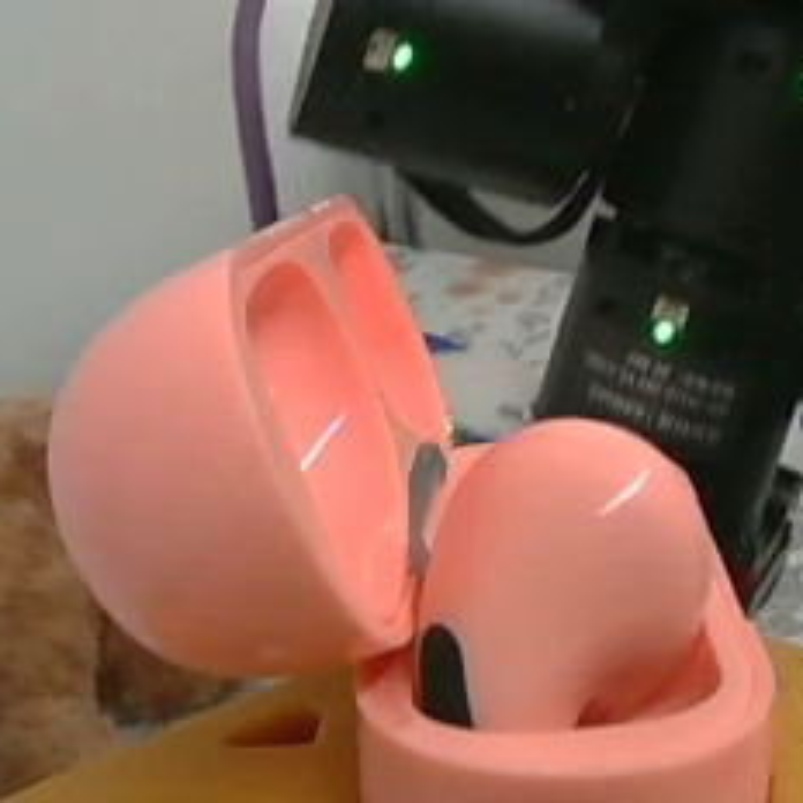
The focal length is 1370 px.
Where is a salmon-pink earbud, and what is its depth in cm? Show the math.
Pixel: (569, 565)
Edge pixels: (423, 574), (711, 574)
Span in the image = 711 − 423 = 288 px
True span ≈ 1.5 cm
Depth = focal length × true span / span in the image = 1370 × 1.5 / 288 = 7.1 cm
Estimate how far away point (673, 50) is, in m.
0.283
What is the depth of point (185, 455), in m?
0.065
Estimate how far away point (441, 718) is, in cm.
6.8
